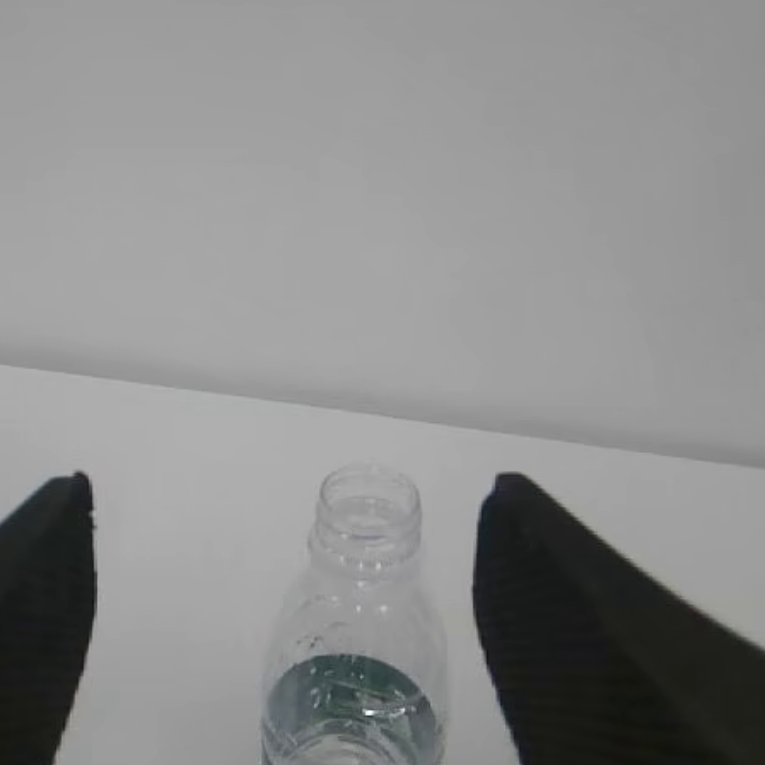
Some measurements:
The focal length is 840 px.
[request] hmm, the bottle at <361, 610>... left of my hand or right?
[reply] right
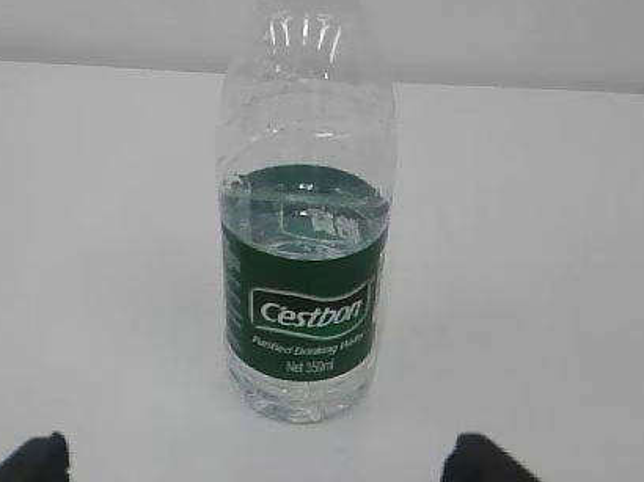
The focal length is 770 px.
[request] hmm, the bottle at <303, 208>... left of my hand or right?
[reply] right
